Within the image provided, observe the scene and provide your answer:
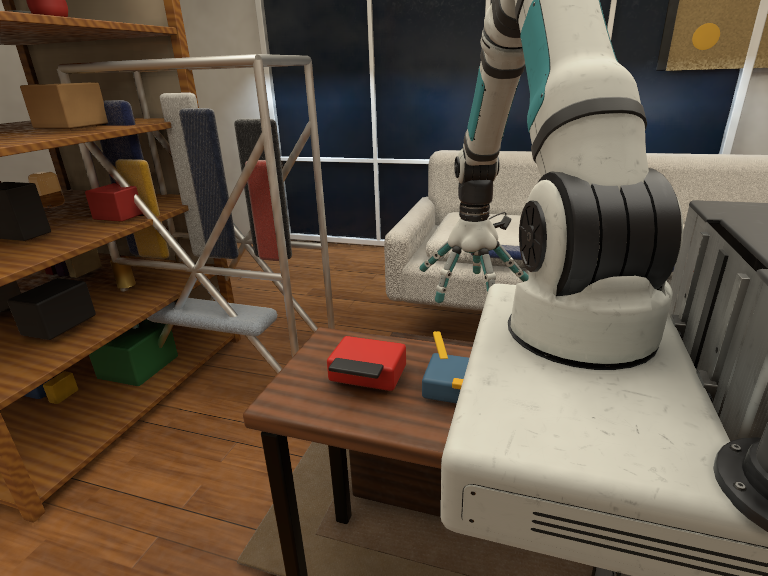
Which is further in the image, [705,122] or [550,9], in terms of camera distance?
[705,122]

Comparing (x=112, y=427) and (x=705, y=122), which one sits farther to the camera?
(x=705, y=122)

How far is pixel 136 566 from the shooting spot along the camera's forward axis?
1687mm

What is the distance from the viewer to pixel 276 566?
164.9 centimetres

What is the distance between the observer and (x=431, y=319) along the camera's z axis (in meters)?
3.275

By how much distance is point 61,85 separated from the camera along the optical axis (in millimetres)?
2027

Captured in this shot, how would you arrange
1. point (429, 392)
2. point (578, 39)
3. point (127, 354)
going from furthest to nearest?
point (127, 354)
point (429, 392)
point (578, 39)

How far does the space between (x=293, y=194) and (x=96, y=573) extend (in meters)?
3.535

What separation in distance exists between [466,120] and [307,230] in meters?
1.857

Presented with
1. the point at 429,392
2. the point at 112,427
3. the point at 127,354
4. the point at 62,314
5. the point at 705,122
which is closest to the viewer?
the point at 429,392

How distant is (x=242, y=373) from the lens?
2757 millimetres

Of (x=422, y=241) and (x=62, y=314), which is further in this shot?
(x=422, y=241)

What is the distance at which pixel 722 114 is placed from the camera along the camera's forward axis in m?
3.351

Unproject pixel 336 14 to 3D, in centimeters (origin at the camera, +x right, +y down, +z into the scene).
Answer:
(-38.4, -221.1, 385.5)

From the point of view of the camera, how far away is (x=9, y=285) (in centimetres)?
235.7

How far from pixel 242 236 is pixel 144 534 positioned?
154.6 cm

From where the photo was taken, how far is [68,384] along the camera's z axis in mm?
2485

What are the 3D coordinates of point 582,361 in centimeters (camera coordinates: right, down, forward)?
(18.0, 6.6, 43.1)

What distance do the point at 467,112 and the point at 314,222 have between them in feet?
5.827

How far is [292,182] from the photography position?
4591 mm

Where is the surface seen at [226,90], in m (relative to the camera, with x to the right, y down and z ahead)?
(-1.481, -1.857, 4.483)

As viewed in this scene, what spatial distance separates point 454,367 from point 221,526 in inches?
49.13

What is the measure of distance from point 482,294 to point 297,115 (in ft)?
8.917
